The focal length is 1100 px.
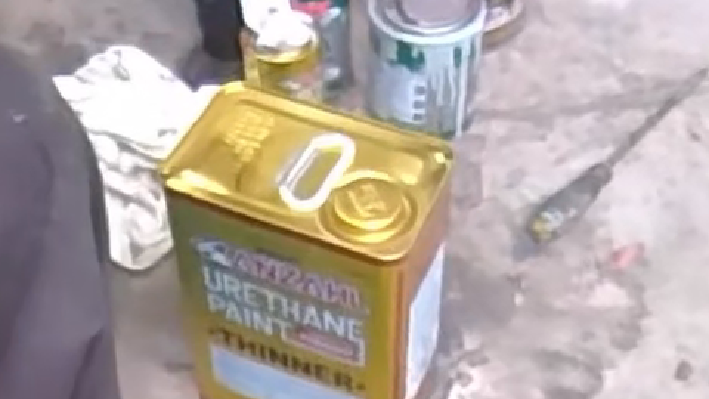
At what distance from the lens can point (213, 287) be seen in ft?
2.361

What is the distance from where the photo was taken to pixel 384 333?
680 millimetres

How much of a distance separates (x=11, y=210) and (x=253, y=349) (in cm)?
36.0

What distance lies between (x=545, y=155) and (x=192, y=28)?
39.2 cm

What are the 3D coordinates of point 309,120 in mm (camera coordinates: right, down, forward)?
(-29, -52, 714)

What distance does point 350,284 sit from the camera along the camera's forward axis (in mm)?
657

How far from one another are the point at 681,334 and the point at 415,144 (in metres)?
0.335

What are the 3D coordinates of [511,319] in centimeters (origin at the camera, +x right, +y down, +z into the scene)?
(12.7, 9.7, 89.2)

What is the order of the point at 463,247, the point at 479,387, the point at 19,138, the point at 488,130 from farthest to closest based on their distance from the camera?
the point at 488,130, the point at 463,247, the point at 479,387, the point at 19,138

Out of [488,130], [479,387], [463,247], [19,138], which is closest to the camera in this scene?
[19,138]

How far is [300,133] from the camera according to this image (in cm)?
70.8

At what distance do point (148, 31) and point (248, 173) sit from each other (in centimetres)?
50.3

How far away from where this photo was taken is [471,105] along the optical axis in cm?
104.6

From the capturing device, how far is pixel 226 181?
0.689 metres

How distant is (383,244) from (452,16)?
38.6 cm

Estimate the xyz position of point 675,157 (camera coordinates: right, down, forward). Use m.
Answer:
(0.299, -0.040, 1.019)

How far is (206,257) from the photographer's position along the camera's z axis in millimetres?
698

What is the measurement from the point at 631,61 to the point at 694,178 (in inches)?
6.30

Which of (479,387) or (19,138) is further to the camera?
(479,387)

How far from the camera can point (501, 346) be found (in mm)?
875

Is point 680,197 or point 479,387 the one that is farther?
point 680,197

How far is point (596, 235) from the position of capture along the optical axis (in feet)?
3.145
